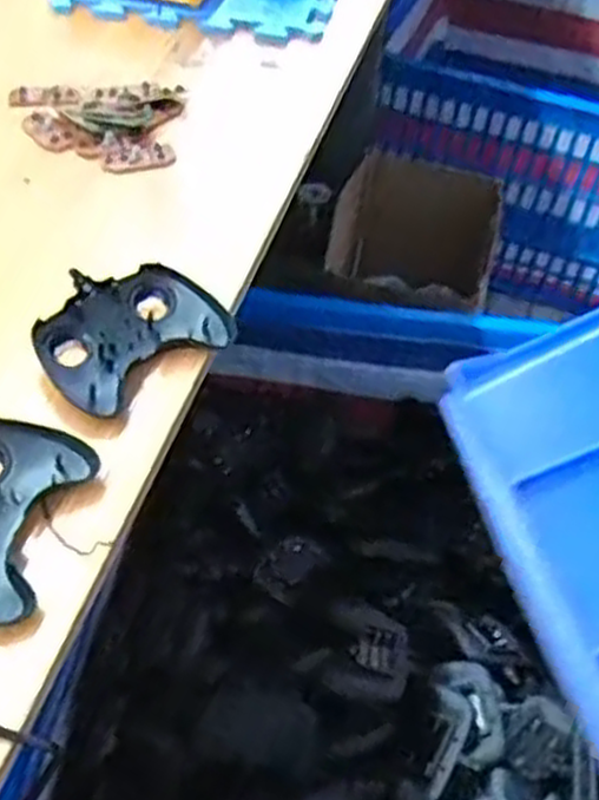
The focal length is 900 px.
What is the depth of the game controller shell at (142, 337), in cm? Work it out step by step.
Edges: (53, 385), (206, 291)
Real size ≈ 11.8 cm
Apparent size = √((206 - 53)² + (385 - 291)²) = 180 px
Depth = focal length × real size / apparent size = 900 × 11.8 / 180 = 59.0 cm
